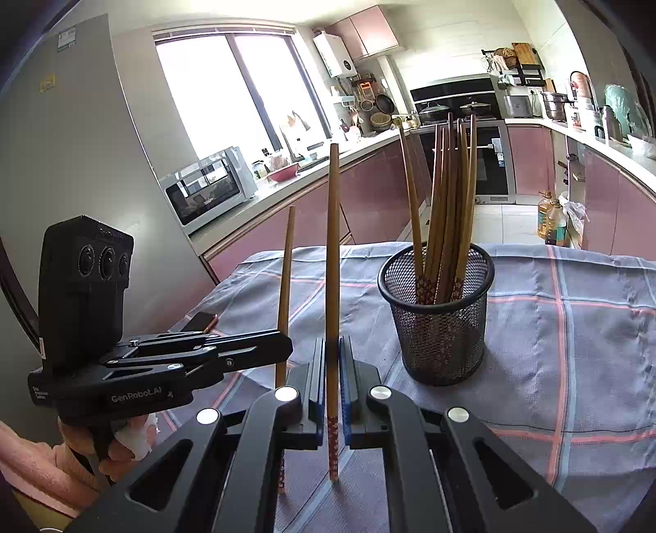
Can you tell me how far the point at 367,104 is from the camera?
2.210 metres

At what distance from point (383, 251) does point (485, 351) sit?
0.233 metres

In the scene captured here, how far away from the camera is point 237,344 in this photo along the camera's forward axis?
134 millimetres

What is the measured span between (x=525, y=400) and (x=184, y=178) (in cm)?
107.4

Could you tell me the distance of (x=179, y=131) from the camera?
39.82 inches

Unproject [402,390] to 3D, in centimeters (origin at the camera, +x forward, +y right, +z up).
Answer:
(20.4, 6.5, -9.5)

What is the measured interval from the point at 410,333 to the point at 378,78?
10.051ft

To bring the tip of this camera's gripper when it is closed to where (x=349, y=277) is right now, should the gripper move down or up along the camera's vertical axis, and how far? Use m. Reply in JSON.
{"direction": "up", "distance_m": 0.046}

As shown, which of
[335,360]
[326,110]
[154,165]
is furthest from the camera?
[326,110]

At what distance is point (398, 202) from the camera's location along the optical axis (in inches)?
71.15

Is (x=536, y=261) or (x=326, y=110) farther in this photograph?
(x=326, y=110)

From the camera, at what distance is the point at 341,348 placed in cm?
11.1

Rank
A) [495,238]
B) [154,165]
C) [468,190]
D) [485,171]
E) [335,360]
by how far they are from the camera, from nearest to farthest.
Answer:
[335,360] < [468,190] < [154,165] < [495,238] < [485,171]

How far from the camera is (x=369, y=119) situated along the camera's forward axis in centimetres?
229.4

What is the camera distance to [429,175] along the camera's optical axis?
2.101 metres

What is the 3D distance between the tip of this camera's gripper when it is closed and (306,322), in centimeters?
20.2

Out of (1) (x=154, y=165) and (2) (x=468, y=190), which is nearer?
(2) (x=468, y=190)

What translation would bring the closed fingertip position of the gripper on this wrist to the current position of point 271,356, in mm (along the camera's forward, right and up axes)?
(8, -34, -5)

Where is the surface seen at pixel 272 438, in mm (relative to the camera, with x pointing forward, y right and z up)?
(60, -16, -44)

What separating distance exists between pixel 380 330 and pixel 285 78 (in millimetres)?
2395

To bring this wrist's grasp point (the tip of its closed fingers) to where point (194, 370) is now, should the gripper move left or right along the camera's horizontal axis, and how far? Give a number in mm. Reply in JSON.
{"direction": "left", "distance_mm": 65}

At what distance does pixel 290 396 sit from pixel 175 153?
4.750 feet

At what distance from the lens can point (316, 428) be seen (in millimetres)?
69

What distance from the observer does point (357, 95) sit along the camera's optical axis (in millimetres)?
2134

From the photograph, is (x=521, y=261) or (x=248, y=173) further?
(x=248, y=173)

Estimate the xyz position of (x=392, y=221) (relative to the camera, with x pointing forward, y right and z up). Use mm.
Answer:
(1728, 452, 446)

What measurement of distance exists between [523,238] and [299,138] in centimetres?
178.8
